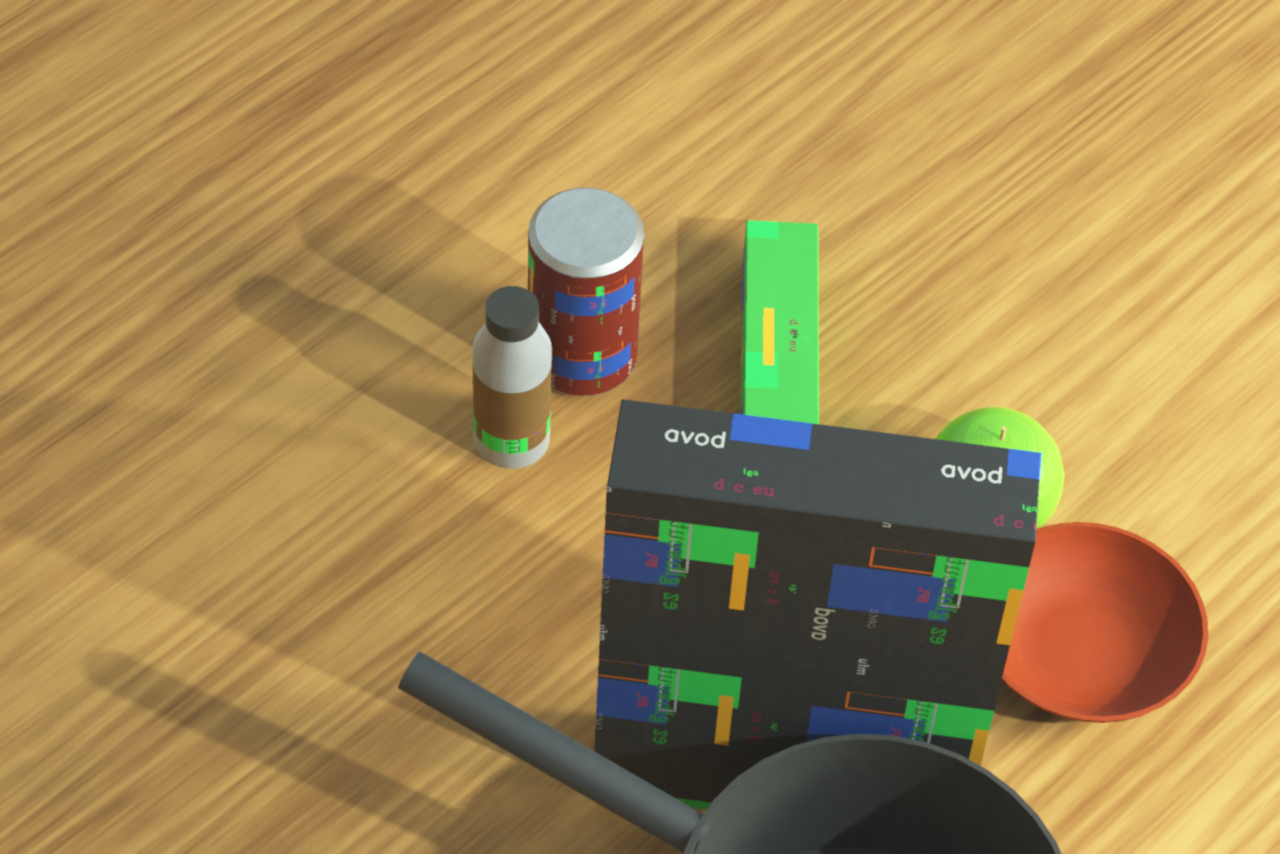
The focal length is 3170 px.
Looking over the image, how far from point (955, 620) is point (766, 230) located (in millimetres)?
436

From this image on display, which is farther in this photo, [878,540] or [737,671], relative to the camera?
[737,671]

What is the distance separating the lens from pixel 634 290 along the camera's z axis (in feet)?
5.991

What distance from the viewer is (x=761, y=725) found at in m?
1.646

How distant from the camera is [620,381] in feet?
6.185

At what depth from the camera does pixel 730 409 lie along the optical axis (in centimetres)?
188.5

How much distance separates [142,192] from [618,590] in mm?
552

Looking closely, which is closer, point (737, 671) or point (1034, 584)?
point (737, 671)

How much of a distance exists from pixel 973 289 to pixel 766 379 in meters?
0.172

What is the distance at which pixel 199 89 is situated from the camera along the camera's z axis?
2.018 metres

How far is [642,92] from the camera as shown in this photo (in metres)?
2.030

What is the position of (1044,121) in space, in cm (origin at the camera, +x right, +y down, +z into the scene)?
(25.9, -19.5, 202.7)

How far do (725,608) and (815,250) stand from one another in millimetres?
403

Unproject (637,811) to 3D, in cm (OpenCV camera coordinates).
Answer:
(-0.1, 19.3, 159.2)

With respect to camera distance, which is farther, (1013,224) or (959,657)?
(1013,224)

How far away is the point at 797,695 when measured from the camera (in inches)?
63.68

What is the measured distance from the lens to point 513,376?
5.849 ft
